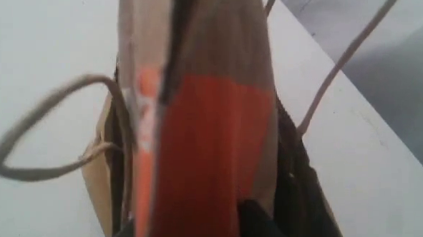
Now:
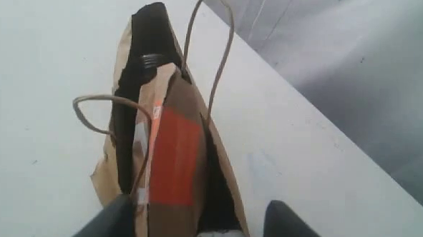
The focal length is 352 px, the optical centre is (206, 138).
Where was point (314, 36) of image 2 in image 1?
[371, 5]
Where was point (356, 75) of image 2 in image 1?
[416, 60]
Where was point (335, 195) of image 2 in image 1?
[379, 206]
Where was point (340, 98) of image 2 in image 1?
[388, 85]
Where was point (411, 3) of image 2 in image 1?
out of view
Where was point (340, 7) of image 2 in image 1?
out of view
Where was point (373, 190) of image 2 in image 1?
out of view
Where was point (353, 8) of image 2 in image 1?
out of view
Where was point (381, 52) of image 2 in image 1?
out of view
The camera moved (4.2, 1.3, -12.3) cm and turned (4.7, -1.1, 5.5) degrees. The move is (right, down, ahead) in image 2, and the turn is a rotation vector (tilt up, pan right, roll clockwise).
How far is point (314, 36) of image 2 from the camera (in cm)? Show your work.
Match in image 1: (371, 5)
Lens distortion: small
Corrected for the turn = (371, 5) rotated by (-4.7, 1.1, -5.5) degrees = (362, 21)
Disparity in x = 362 - 314 = 48 px
Pixels from centre = 362 - 206 = 156 px
Depth = (focal length * move right - pixels from centre * move ahead) / disparity = (352 * 4.2 - 156 * (-12.3)) / 48 = (1478.4 - (-1918.8)) / 48 = 3397.2 / 48 = 70.8 cm
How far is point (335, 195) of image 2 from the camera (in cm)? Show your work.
Match in image 1: (379, 206)
Lens distortion: small
Corrected for the turn = (379, 206) rotated by (-4.7, 1.1, -5.5) degrees = (398, 219)
Disparity in x = 398 - 335 = 63 px
Pixels from centre = 398 - 206 = 192 px
Depth = (focal length * move right - pixels from centre * move ahead) / disparity = (352 * 4.2 - 192 * (-12.3)) / 63 = (1478.4 - (-2361.6)) / 63 = 3840 / 63 = 61.0 cm
